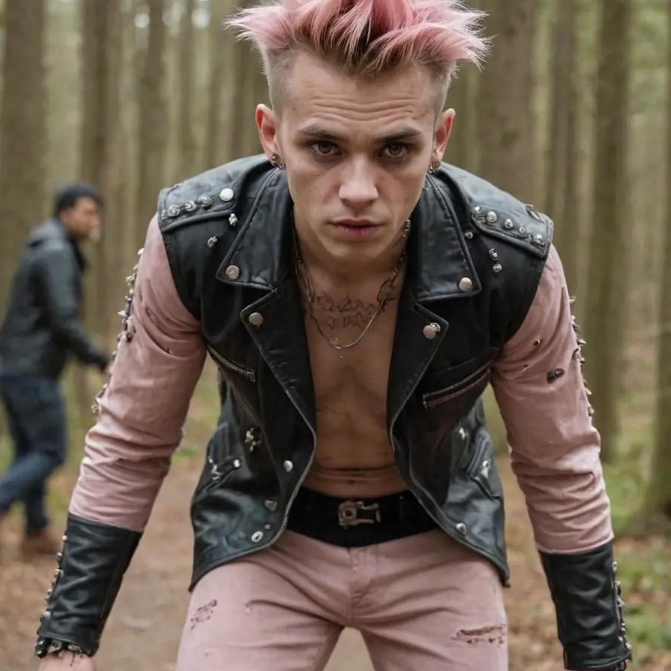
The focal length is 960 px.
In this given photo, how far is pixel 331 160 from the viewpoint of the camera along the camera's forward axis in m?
2.10

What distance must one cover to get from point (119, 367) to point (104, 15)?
1127 centimetres

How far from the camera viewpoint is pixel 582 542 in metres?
2.41

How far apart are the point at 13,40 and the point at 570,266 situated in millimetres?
7502

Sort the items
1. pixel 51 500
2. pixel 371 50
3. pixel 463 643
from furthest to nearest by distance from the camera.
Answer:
pixel 51 500
pixel 463 643
pixel 371 50

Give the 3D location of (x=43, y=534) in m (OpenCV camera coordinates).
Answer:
(-2.07, 1.41, 6.75)

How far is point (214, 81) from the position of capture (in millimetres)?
21692

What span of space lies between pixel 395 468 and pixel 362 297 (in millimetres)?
476

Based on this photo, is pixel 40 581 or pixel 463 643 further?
pixel 40 581

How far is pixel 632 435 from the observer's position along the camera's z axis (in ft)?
45.6

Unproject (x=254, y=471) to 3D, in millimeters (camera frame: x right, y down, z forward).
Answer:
(-217, 362, 2548)

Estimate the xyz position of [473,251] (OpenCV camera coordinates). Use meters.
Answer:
(0.33, -0.20, 2.31)

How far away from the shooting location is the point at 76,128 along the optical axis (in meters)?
29.4

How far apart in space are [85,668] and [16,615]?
385 centimetres

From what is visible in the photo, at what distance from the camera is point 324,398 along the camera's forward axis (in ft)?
7.95

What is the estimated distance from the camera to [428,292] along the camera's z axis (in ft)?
7.47

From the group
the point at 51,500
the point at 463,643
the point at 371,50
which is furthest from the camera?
the point at 51,500

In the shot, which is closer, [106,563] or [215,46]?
[106,563]

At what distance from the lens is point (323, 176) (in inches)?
82.7

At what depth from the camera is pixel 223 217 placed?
2.33 meters

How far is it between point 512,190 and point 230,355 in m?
6.80

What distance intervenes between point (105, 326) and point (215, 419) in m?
3.62

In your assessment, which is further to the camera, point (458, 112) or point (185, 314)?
point (458, 112)
